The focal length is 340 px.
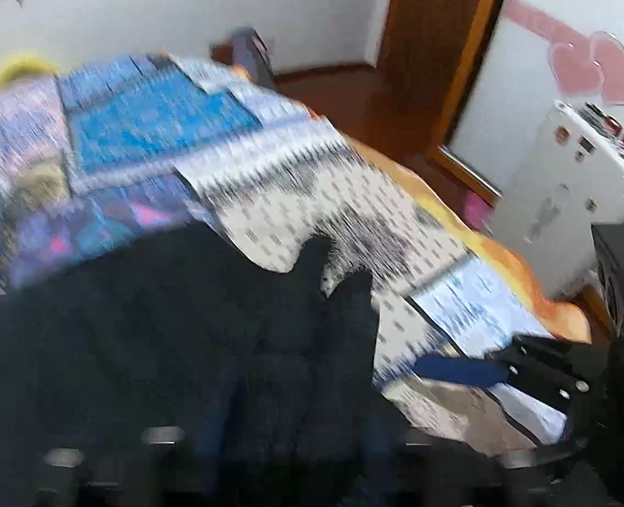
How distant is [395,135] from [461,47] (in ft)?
2.27

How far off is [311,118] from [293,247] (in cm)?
24.9

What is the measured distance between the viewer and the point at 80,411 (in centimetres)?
12.7

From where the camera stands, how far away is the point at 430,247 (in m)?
0.34

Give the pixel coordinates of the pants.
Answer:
(136, 372)

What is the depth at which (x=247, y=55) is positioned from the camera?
1.33m

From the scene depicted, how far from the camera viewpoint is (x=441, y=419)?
0.19 meters

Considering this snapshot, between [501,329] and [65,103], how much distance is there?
74.3 cm

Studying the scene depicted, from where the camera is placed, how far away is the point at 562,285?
78.9 centimetres

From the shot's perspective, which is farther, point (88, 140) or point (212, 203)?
point (88, 140)

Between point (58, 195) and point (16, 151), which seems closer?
point (58, 195)

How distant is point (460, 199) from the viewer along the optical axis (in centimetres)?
126.9

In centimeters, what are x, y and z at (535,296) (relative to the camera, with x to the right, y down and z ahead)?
(26.3, 4.3, 33.2)

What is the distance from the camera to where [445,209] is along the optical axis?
417 millimetres

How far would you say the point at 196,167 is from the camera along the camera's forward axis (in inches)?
14.43

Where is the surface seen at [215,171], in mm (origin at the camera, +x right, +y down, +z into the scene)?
(-108, -95, 365)

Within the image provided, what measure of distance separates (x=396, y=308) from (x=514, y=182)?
0.83 metres

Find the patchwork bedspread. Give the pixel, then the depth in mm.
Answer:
[158, 119], 429 mm

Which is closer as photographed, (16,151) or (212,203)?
(212,203)
